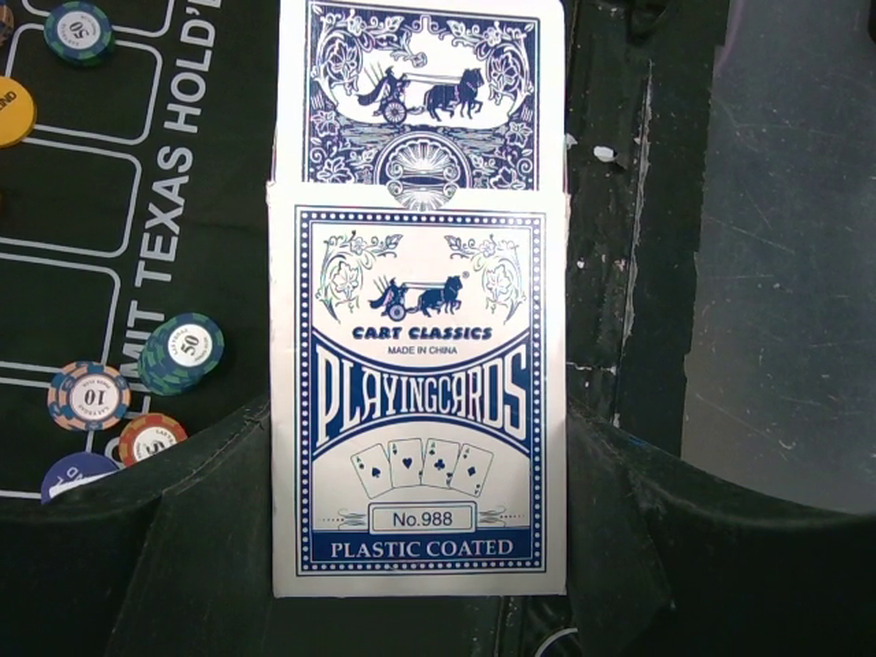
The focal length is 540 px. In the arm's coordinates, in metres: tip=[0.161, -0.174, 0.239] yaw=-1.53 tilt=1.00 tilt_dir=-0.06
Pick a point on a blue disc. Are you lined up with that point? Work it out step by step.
Blue disc: pixel (77, 466)
Going straight down, the gripper lands at: (421, 398)
Gap right in the picture ≈ -0.186 m
Gap up in the picture ≈ -0.044 m
Picture right, in the arm's axes = (cos(yaw), sin(yaw)) = (cos(-1.53), sin(-1.53)) = (0.041, -0.999)
Picture up, in the arm's axes = (-sin(yaw), cos(yaw)) = (0.999, 0.041)
Move = gap right × picture right + gap up × picture up = -0.186 × (0.041, -0.999) + (-0.044) × (0.999, 0.041) = (-0.052, 0.184) m
Target = tip + move = (0.161, -0.174) + (-0.052, 0.184) = (0.109, 0.010) m
Distance to move = √((-0.052)² + 0.184²) = 0.191 m
Lined up (within 0.02 m)? 0.191 ≥ 0.02, so no
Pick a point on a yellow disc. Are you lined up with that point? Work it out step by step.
Yellow disc: pixel (22, 117)
Going straight down, the gripper lands at: (421, 398)
Gap right in the picture ≈ -0.234 m
Gap up in the picture ≈ 0.181 m
Picture right, in the arm's axes = (cos(yaw), sin(yaw)) = (cos(-1.53), sin(-1.53)) = (0.041, -0.999)
Picture up, in the arm's axes = (-sin(yaw), cos(yaw)) = (0.999, 0.041)
Move = gap right × picture right + gap up × picture up = -0.234 × (0.041, -0.999) + 0.181 × (0.999, 0.041) = (0.171, 0.241) m
Target = tip + move = (0.161, -0.174) + (0.171, 0.241) = (0.332, 0.067) m
Distance to move = √(0.171² + 0.241²) = 0.296 m
Lined up (within 0.02 m)? 0.296 ≥ 0.02, so no
